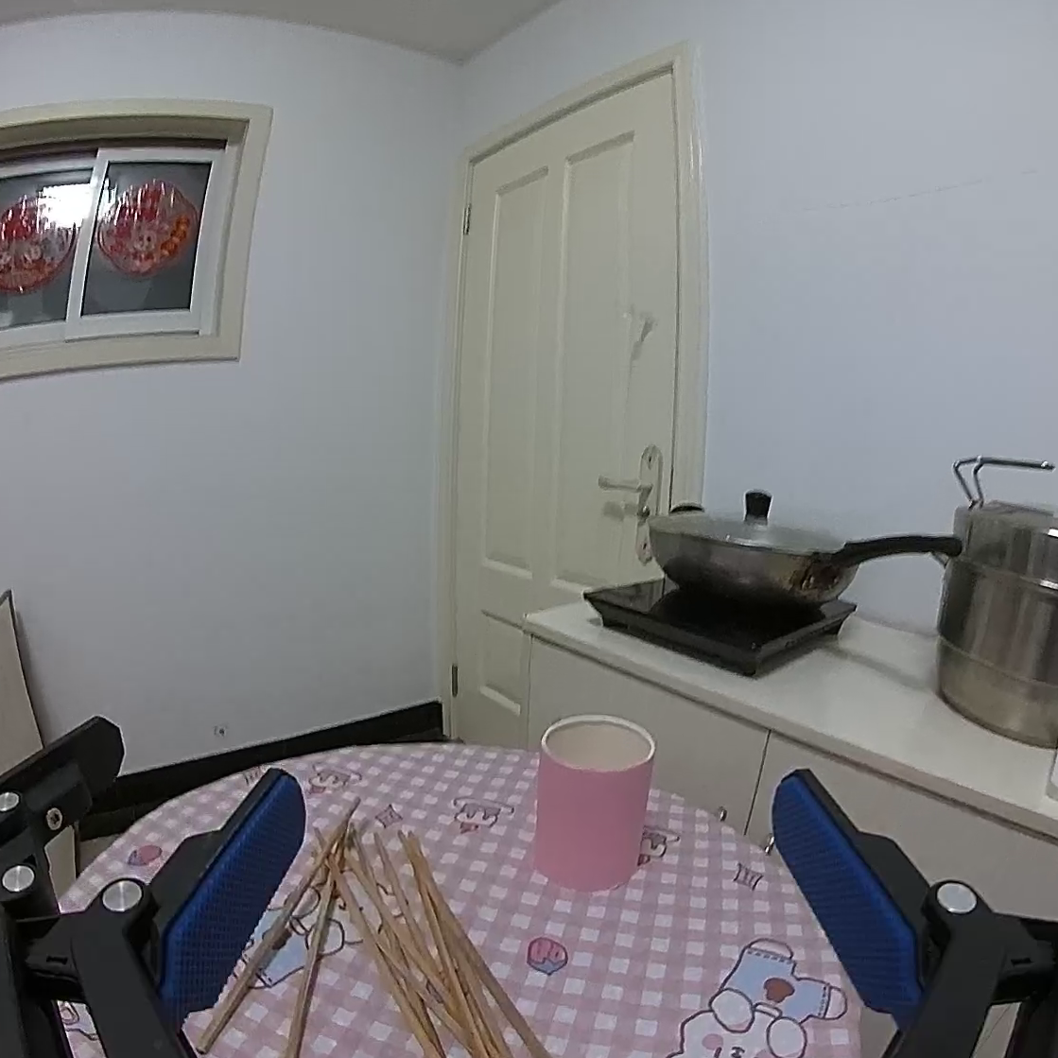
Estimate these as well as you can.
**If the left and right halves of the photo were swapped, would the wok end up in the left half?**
yes

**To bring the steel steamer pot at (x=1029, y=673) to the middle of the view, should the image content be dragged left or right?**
left

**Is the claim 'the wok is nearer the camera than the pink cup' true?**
no

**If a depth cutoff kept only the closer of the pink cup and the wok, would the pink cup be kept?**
yes

